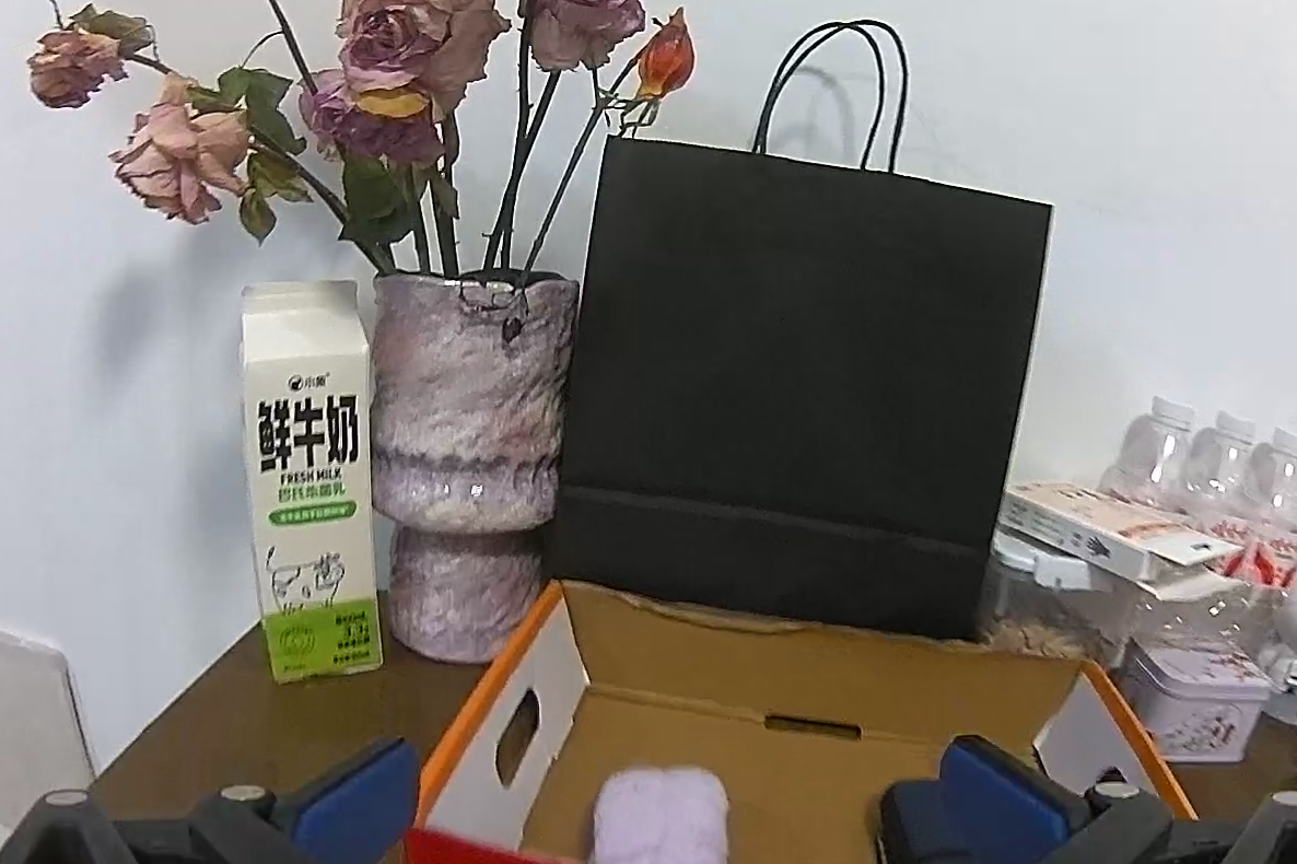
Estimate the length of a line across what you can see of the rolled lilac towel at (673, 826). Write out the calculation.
Actual span: about 5.6 cm
Edge pixels: (591, 817), (727, 833)
Apparent span = sqrt((727 - 591)^2 + (833 - 817)^2) = 137 px
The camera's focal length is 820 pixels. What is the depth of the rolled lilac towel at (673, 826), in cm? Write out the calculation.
Distance from the camera = focal length * actual span / apparent span = 820 * 5.6 / 137 = 33.5 cm
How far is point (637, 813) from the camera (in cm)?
31.7
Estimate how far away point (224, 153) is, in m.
0.316
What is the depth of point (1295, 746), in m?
0.485
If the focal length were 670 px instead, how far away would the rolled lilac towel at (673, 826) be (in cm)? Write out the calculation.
Distance from the camera = focal length * actual span / apparent span = 670 * 5.6 / 137 = 27.4 cm
